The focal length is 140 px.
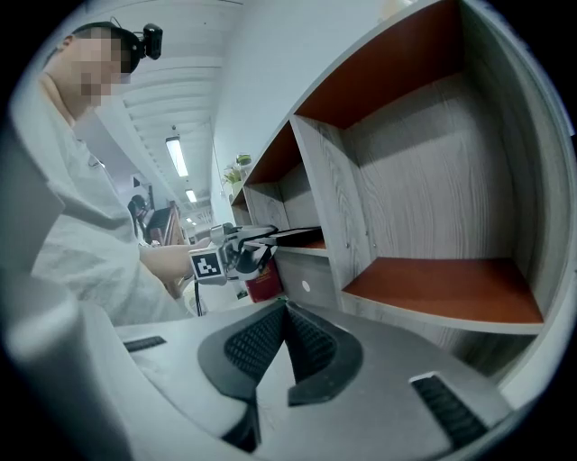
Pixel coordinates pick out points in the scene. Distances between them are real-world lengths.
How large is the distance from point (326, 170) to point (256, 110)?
21.61 inches

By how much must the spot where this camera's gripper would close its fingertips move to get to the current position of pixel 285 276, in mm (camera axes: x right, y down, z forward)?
(-16, 175, 529)

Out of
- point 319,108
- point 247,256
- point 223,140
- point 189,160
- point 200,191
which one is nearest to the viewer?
point 319,108

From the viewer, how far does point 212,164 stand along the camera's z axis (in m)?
1.869

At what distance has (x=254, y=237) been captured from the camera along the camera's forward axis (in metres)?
0.278

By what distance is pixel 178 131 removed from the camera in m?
1.391

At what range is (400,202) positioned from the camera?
0.188 metres

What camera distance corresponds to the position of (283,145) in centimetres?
24.2

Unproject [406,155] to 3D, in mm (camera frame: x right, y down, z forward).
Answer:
(181, -116, 158)

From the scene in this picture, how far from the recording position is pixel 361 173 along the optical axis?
22.8 cm

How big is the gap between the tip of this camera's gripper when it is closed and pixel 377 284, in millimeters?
143

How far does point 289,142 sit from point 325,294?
44.0cm

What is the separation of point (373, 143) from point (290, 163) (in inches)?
8.50

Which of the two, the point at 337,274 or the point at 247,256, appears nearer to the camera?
the point at 337,274

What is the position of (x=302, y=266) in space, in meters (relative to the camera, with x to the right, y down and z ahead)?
(0.045, 0.137, 0.487)

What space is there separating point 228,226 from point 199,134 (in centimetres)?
242.3

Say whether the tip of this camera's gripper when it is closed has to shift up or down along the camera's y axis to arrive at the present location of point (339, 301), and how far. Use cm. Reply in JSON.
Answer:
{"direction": "down", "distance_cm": 5.5}

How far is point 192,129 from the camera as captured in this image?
1489mm

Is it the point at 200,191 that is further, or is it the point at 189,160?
the point at 200,191

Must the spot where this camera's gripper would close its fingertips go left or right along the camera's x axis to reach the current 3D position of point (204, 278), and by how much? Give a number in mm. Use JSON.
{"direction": "left", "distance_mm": 141}

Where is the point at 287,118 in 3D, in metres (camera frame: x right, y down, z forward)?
(-0.004, -0.166, 0.170)

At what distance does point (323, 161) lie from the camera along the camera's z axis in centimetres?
18.0

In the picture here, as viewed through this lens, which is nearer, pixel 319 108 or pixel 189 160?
pixel 319 108

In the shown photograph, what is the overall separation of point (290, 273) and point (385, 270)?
43.5cm

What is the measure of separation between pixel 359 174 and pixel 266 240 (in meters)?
0.223

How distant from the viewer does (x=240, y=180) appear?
0.604 m

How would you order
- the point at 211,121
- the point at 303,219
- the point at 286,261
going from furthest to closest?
the point at 211,121 > the point at 286,261 > the point at 303,219
